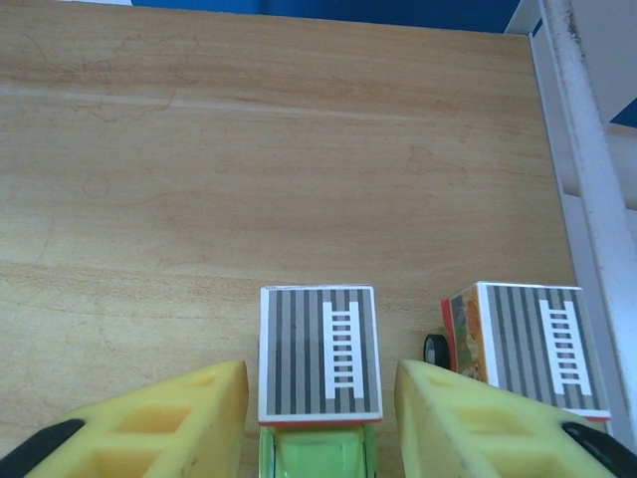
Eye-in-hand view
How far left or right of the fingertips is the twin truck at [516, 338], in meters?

Right: 0.043 m

